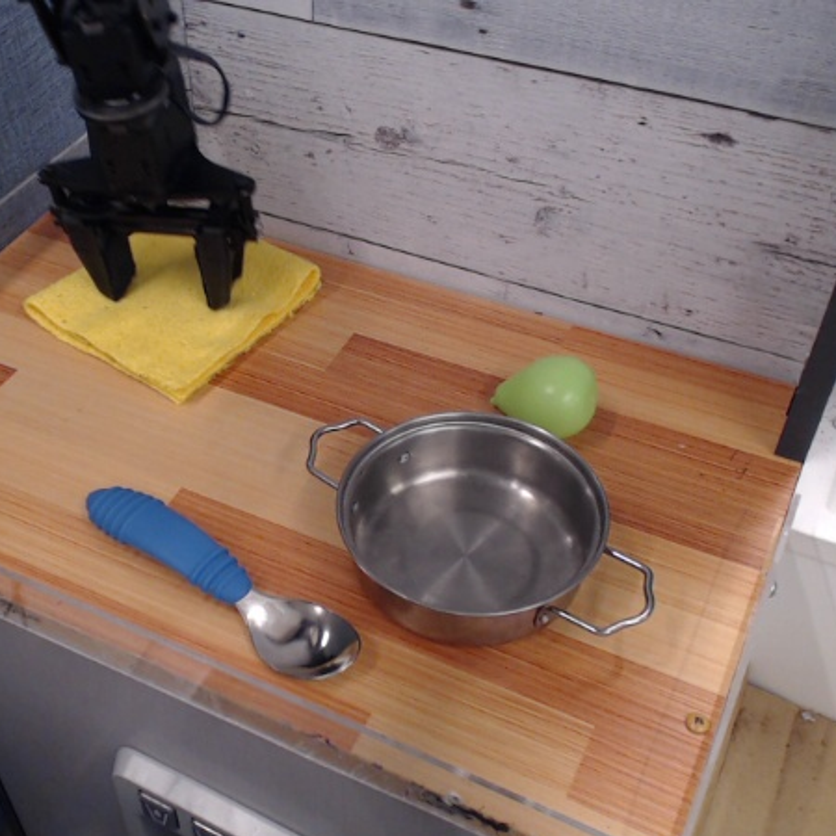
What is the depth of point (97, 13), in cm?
44.7
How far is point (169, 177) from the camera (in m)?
0.505
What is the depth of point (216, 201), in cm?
50.8
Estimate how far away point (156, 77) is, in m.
0.475
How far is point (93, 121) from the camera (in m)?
0.467
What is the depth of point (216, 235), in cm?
50.7
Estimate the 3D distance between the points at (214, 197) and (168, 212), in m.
0.024
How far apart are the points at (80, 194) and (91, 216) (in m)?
0.011
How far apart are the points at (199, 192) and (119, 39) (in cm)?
7.6
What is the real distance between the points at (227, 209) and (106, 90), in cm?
7.4
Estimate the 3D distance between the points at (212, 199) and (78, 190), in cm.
6.5
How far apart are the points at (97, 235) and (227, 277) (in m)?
0.065
